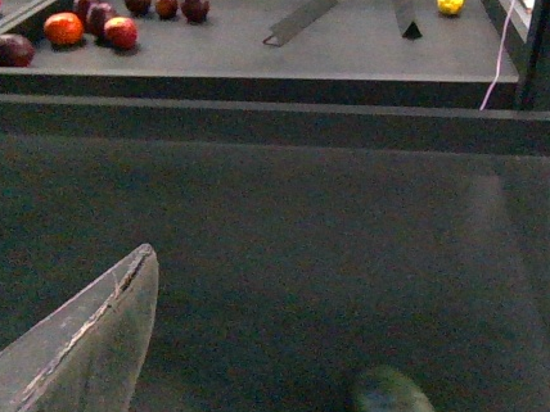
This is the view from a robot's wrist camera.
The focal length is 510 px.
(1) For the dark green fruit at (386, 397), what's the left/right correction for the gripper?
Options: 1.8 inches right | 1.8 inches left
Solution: 1.8 inches right
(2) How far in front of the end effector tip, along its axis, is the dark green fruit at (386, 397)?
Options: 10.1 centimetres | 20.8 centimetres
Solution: 20.8 centimetres
